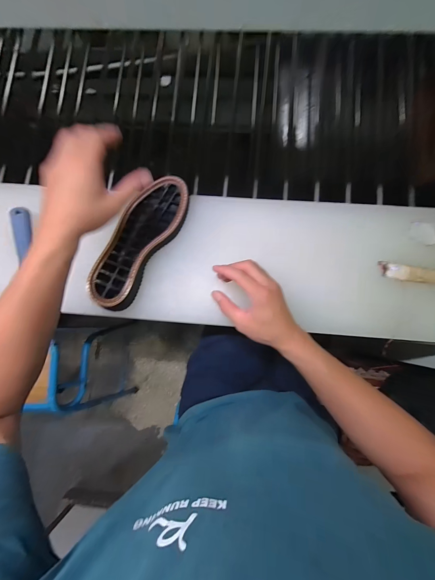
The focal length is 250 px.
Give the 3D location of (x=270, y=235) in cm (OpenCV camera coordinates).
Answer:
(11.5, -12.0, 53.6)

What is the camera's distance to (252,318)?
0.371m

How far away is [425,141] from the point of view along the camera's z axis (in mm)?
493

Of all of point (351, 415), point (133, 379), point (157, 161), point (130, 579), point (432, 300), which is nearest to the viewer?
point (130, 579)

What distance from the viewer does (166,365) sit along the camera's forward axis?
46.36 inches

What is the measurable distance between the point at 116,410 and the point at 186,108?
3.911 ft

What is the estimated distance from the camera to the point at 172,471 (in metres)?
0.306

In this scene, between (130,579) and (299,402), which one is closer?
(130,579)

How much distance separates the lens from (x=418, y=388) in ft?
1.884

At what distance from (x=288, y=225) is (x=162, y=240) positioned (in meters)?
0.267

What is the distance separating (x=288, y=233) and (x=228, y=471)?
43.2 centimetres

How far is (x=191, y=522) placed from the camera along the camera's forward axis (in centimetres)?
21.0

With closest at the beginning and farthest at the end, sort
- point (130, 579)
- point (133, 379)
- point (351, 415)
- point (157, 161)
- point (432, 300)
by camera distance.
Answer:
point (130, 579)
point (351, 415)
point (432, 300)
point (157, 161)
point (133, 379)

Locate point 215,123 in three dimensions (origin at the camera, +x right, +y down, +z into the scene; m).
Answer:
(-0.005, -0.348, 0.515)

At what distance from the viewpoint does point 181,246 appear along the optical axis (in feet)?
1.673

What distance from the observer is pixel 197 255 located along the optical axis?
0.529 metres

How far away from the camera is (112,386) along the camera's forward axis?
3.833ft

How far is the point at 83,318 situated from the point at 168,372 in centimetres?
50.4

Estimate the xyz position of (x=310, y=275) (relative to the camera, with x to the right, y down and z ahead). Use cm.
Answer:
(19.6, -3.1, 51.6)

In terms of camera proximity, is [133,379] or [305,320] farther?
[133,379]

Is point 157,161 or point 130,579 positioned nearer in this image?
point 130,579

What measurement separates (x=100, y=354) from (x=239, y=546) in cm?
115.5

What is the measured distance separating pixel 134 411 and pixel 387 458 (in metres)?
1.059
